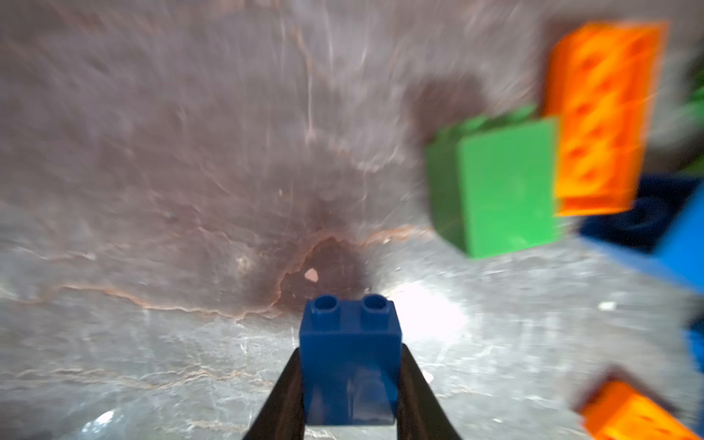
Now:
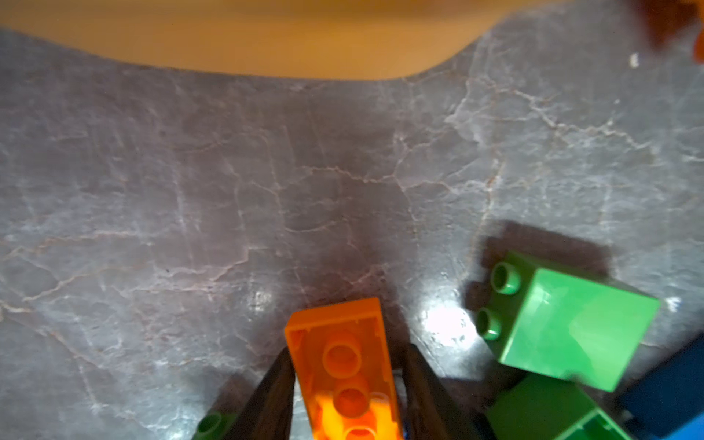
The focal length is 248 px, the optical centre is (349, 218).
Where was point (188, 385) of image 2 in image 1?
[415, 122]
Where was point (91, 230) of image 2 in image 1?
out of view
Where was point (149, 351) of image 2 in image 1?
[389, 75]
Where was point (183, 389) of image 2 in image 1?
[408, 126]
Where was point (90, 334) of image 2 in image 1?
[333, 42]
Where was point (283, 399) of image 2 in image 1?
on the gripper
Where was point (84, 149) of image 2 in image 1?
out of view
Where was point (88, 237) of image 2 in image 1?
out of view
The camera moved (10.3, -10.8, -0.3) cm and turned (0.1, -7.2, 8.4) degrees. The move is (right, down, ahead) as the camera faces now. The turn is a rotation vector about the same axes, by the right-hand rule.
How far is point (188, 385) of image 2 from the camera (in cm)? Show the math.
Same point in image 1: (415, 122)
Lens distortion: small, but non-square pixels can throw off triangulation
Depth by eye ≈ 10.4 cm
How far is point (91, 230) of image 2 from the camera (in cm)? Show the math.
Same point in image 1: out of view, so can't triangulate
Depth by eye ≈ 9.2 cm
